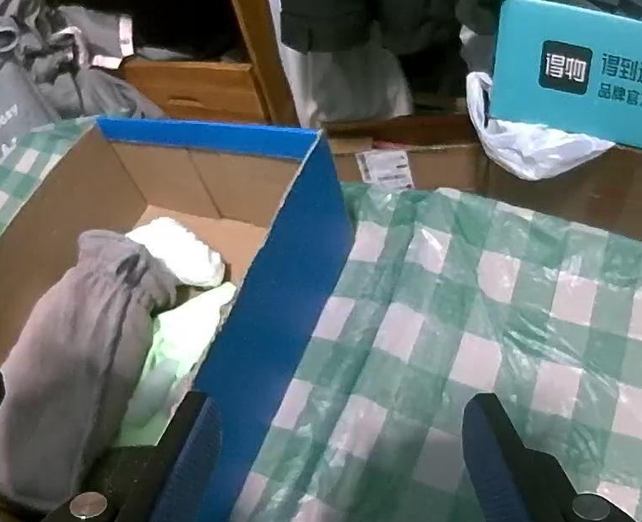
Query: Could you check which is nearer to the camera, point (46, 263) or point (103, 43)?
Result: Point (46, 263) sits closer.
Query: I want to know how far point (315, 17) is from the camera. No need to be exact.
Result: About 0.59 m.
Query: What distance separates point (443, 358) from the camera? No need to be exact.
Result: I'd say 0.33 m.
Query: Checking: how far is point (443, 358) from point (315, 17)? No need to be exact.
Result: Straight line: 0.45 m.
